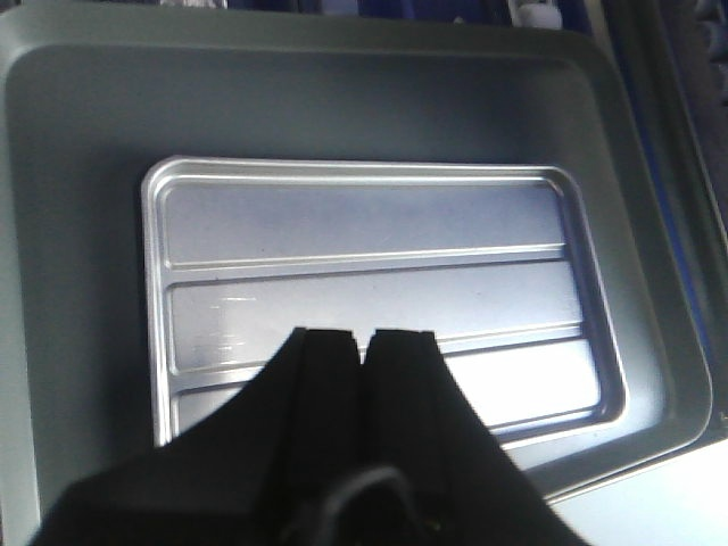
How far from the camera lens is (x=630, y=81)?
0.374 m

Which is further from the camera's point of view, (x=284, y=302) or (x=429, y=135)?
(x=429, y=135)

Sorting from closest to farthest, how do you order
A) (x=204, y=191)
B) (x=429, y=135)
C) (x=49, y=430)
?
(x=49, y=430) < (x=204, y=191) < (x=429, y=135)

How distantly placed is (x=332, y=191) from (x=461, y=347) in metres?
0.095

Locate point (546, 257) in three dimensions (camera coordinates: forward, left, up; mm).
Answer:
(305, -105, -5)

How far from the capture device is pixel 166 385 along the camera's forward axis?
8.24 inches

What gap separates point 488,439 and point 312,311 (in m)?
0.172

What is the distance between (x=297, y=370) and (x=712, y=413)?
1.030 feet

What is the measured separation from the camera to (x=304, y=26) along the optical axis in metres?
0.278

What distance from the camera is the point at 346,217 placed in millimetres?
264

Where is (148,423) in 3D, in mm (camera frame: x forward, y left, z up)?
(209, 74, -65)

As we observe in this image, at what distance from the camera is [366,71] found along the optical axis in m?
0.290

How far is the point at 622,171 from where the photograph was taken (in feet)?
1.133

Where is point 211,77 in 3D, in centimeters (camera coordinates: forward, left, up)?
(25.6, 6.3, 7.7)

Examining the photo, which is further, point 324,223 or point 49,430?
point 324,223

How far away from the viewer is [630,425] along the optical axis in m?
0.299

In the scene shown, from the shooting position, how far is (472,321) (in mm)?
275

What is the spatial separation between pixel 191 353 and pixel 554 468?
0.584 ft

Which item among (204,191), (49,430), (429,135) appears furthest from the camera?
(429,135)

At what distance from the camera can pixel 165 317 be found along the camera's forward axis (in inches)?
8.56

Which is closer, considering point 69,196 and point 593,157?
point 69,196

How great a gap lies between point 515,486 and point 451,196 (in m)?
0.233

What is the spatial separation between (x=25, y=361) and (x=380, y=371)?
0.161 m
